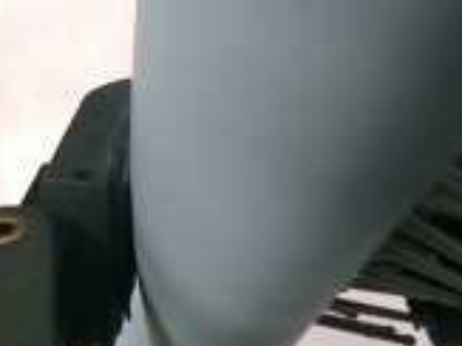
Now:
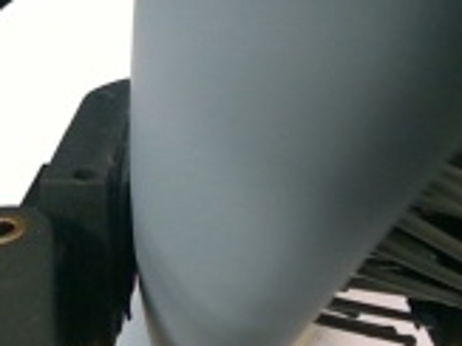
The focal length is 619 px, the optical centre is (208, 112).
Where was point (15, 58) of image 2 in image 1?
out of view
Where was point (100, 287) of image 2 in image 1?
on the gripper
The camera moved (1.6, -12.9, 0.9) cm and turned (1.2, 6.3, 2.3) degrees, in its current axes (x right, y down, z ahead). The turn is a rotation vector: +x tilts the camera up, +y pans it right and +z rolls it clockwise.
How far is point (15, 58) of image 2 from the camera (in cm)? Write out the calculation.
In image 1: out of view, so can't triangulate
Estimated depth ≈ 51.0 cm
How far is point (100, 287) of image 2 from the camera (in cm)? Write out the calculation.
In image 1: it moves with the camera, so can't triangulate
Estimated depth ≈ 7.8 cm
